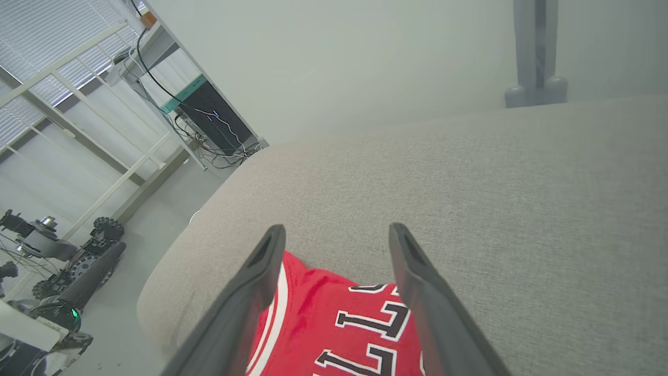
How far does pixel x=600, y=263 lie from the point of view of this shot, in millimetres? That's 178 millimetres.
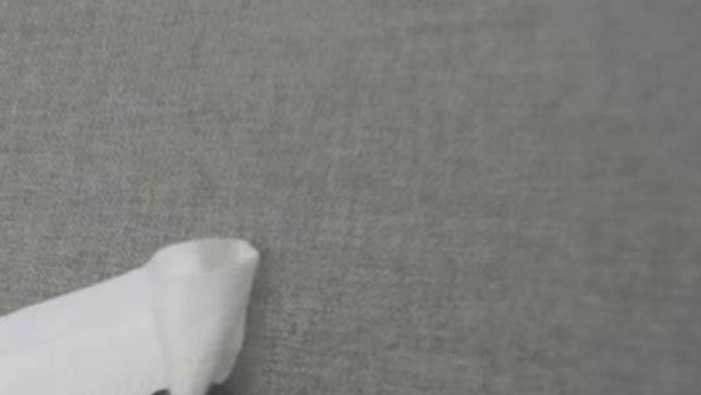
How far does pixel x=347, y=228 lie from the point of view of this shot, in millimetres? That's 117 millimetres.
